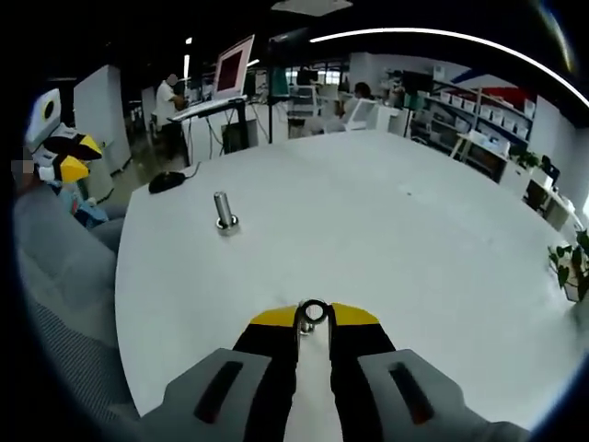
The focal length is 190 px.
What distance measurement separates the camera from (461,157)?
3.36 metres

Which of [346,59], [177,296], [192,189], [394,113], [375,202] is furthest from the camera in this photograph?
[346,59]

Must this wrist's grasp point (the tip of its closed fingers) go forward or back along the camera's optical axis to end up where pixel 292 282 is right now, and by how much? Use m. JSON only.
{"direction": "forward", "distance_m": 0.093}

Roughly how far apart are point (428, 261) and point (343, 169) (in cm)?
31.1

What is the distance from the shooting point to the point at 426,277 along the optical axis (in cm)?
22.1

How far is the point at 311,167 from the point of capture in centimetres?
48.2

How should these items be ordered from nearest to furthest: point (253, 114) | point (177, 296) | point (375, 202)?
point (177, 296)
point (375, 202)
point (253, 114)

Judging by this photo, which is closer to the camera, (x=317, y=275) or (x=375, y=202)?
(x=317, y=275)

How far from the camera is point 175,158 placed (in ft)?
8.42

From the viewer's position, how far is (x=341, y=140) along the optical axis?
708 mm

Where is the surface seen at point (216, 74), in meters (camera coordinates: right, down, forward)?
(-0.432, -0.682, 0.644)

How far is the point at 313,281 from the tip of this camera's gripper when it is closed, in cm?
9.7

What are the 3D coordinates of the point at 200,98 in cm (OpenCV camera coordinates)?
(-254.5, -282.4, 338.1)

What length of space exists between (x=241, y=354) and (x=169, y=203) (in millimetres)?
412

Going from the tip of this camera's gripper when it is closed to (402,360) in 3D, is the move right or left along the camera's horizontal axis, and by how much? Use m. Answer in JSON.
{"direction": "right", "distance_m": 0.021}

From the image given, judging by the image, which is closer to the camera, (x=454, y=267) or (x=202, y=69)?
(x=454, y=267)

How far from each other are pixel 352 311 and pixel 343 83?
6.67 meters

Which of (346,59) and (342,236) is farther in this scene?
(346,59)

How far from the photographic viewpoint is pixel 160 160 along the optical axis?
256.0 cm

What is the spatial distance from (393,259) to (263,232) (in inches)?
7.60

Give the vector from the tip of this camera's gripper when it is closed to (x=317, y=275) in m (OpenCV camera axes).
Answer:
(0.000, 0.013, 0.101)

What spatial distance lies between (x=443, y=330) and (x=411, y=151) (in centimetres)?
70.6

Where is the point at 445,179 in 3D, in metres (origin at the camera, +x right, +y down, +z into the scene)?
(0.429, -0.126, 0.488)

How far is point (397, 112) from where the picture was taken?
10.309 ft

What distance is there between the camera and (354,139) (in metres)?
0.73

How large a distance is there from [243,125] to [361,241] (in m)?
0.78

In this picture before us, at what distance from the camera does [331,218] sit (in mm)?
317
